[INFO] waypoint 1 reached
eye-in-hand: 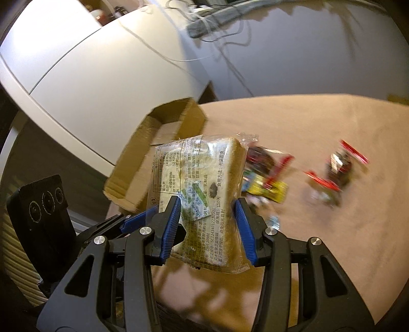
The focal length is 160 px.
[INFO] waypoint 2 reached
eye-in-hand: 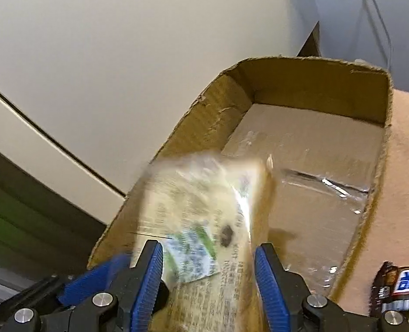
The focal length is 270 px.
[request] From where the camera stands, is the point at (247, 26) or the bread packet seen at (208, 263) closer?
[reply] The bread packet seen at (208, 263).
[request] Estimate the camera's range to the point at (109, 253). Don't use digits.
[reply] Twenty-one centimetres.
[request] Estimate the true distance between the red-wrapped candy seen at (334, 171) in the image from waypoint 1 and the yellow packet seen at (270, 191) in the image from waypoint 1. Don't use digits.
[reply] Nine centimetres.
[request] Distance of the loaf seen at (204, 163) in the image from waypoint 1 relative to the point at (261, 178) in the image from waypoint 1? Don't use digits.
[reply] Eleven centimetres.
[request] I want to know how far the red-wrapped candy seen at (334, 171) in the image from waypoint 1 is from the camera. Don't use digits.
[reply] Fourteen centimetres.
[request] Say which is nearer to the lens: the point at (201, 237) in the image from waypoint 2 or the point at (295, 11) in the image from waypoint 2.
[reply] The point at (201, 237) in the image from waypoint 2.
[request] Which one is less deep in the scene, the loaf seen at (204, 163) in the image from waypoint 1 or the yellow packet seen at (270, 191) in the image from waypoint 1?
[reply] The loaf.
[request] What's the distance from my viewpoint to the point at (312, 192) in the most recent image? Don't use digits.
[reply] Twenty centimetres.
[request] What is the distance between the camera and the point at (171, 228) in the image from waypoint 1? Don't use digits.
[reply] Nine centimetres.
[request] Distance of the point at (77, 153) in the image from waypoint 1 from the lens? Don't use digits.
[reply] Thirty-one centimetres.
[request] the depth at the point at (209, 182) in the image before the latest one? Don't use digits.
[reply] Twelve centimetres.
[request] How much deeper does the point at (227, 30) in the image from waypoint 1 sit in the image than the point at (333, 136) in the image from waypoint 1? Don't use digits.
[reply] Twenty-nine centimetres.
